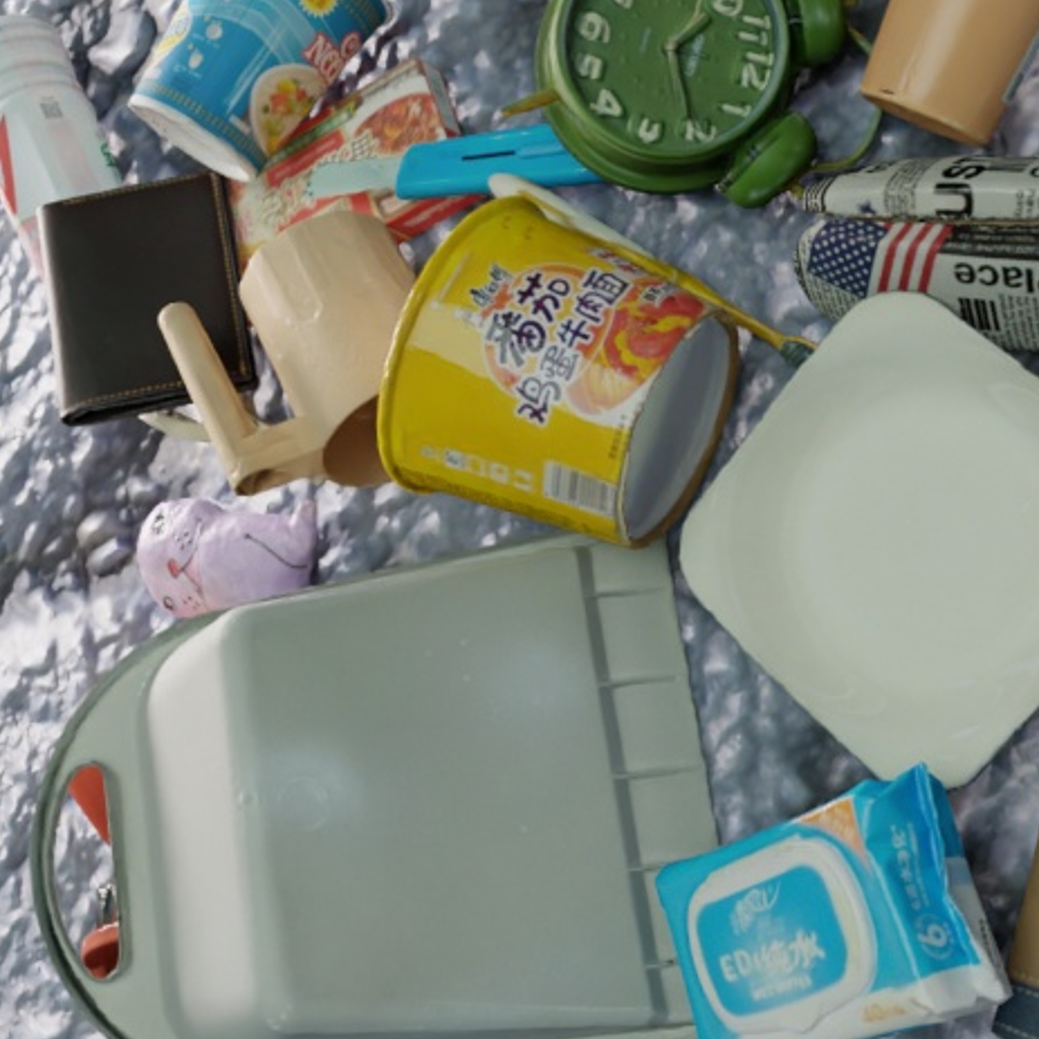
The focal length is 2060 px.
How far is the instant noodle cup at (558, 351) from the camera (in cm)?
87.5
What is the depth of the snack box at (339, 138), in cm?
101.8
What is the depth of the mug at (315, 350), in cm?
94.9
